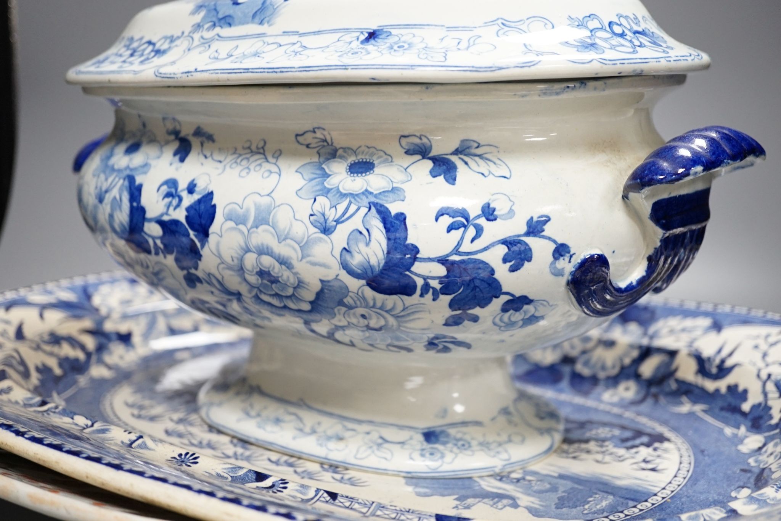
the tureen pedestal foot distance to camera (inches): 27
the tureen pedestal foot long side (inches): 7
